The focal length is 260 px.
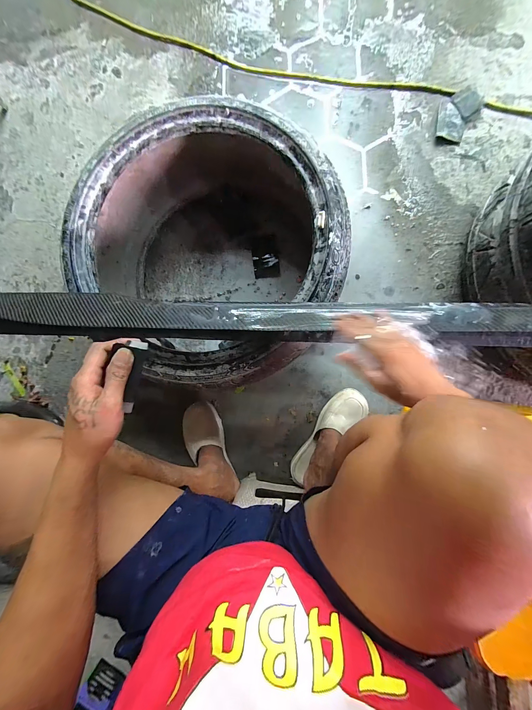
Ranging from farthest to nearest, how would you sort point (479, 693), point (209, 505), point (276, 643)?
point (479, 693), point (209, 505), point (276, 643)

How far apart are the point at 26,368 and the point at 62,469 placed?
29.32 inches

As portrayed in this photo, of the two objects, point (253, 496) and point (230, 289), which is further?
point (230, 289)

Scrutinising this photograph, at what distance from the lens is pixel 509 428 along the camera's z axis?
16.4 cm

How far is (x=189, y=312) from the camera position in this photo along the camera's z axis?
1.468ft

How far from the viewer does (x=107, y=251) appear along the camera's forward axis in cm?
67.1

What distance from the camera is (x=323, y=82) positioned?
74.6cm

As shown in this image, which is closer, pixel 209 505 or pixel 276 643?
pixel 276 643

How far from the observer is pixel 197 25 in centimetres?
79.4

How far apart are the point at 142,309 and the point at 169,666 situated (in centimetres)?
45.0

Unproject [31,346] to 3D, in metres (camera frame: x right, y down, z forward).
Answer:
(-0.721, -0.027, 0.801)

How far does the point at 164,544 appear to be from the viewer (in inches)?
14.69

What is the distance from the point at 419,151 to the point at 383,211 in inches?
7.48

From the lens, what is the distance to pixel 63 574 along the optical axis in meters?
0.266

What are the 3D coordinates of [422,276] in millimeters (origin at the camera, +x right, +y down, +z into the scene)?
(417, -210, 692)

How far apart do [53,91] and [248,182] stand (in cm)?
75.2

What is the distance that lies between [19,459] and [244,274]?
595mm

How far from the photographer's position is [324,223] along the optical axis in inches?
19.13

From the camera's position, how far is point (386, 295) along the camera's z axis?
27.29 inches

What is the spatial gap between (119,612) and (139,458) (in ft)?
0.640

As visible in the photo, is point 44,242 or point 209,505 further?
point 44,242

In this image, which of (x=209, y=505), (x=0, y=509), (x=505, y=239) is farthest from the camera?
(x=505, y=239)

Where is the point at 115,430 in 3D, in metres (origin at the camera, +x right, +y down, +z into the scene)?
(-0.167, 0.084, 0.289)
